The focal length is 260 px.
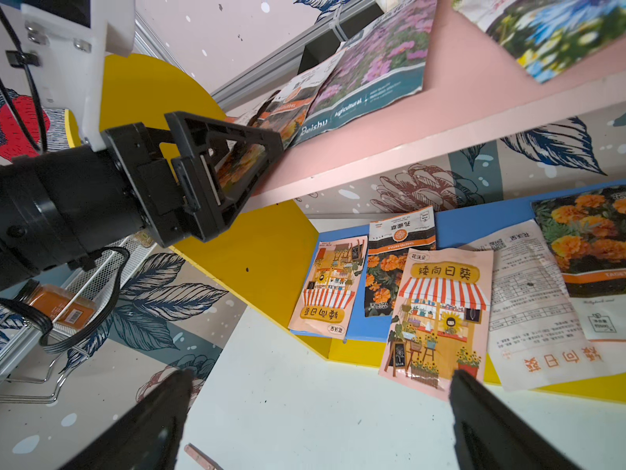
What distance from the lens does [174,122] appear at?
13.5 centimetres

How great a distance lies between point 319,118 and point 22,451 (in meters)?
0.789

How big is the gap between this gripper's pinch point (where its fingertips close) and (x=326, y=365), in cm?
48.2

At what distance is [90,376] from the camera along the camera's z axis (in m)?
0.581

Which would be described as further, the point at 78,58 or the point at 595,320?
the point at 595,320

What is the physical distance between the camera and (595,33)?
0.101 metres

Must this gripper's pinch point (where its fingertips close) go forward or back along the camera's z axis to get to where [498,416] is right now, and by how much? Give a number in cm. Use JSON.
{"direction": "back", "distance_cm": 2.8}

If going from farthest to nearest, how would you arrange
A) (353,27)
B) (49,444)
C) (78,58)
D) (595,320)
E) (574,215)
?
(49,444), (353,27), (574,215), (595,320), (78,58)

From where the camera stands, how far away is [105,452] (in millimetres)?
64

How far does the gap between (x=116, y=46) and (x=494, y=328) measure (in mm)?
397

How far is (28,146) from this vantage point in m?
0.503

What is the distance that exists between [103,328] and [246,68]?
0.615 metres

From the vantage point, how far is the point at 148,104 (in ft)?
1.013

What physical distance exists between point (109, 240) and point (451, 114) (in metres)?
0.201

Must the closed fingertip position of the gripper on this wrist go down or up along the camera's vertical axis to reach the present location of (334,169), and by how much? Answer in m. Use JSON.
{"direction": "up", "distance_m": 0.087}

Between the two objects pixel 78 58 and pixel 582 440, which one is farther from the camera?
pixel 582 440

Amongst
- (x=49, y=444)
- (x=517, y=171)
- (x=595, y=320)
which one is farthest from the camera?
(x=49, y=444)

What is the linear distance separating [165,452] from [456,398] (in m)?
0.094

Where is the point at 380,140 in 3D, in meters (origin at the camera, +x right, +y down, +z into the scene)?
(0.039, -0.051, 0.150)

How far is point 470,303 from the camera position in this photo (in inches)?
12.42

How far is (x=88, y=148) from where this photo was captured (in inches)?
5.99

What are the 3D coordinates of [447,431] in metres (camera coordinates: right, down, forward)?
(0.192, 0.260, 0.375)

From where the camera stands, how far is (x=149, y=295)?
0.659 metres

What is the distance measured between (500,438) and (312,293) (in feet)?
1.343

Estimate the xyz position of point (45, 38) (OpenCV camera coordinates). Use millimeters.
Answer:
(-139, -95, 138)

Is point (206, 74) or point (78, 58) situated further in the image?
point (206, 74)

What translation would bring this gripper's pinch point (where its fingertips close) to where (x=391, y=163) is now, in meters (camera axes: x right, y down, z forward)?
(0.041, -0.087, 0.050)
